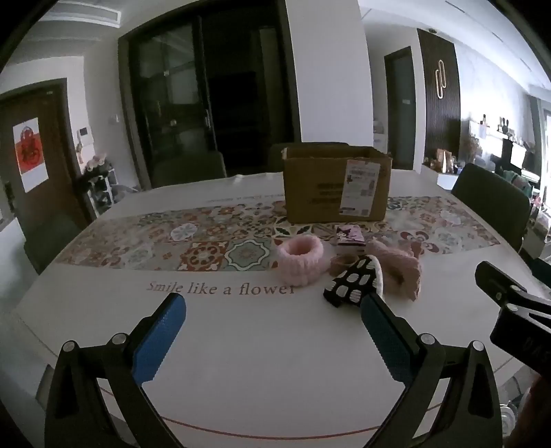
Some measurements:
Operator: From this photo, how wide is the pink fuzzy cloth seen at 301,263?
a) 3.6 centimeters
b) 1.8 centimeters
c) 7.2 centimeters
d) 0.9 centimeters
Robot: c
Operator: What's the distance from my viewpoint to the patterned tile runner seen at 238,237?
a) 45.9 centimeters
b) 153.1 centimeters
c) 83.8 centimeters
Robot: a
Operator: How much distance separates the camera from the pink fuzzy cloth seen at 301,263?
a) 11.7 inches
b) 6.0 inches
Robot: a
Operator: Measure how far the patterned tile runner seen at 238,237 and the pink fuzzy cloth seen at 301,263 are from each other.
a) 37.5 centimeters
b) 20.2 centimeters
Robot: b
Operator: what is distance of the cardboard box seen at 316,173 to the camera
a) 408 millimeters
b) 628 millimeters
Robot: a
